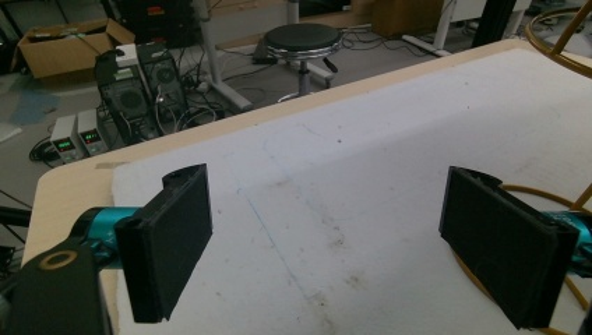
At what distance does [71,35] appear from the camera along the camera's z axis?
207.4 cm

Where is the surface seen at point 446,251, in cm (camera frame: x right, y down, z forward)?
(13.5, 7.6, 27.2)

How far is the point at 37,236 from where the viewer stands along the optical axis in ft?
1.076

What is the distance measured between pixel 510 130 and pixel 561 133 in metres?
0.063

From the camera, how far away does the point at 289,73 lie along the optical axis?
7.006ft

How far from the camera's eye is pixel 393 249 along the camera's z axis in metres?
0.276

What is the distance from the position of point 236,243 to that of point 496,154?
327mm

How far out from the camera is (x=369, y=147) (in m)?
0.393

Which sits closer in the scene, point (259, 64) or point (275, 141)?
point (275, 141)

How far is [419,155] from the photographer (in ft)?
1.232

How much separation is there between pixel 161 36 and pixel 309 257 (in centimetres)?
274.1

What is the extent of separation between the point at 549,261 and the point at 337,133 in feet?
1.195

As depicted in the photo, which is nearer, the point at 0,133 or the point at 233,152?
the point at 233,152

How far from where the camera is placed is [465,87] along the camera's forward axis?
0.507m

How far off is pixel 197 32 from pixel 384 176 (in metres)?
2.622

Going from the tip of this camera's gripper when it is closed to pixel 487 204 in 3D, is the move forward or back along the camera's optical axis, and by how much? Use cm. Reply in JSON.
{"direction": "back", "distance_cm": 3.6}

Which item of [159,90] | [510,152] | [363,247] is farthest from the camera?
[159,90]

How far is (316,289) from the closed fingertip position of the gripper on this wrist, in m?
0.165

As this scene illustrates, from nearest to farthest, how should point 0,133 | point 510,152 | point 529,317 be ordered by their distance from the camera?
point 529,317 → point 510,152 → point 0,133

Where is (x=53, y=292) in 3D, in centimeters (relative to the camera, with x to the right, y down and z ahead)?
(-4.2, 2.2, 5.3)

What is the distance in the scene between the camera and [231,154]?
393 millimetres

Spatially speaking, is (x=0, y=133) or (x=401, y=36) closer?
(x=0, y=133)

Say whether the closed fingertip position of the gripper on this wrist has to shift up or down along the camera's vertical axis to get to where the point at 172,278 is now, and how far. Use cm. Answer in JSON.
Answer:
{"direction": "down", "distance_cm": 2.0}

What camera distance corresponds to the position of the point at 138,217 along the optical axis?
0.069 metres

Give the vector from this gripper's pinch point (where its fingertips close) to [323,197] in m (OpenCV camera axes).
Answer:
(0.020, 0.025, 0.216)

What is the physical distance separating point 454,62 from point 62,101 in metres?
2.318

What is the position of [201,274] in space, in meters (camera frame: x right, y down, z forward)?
(-0.083, 0.094, 0.265)
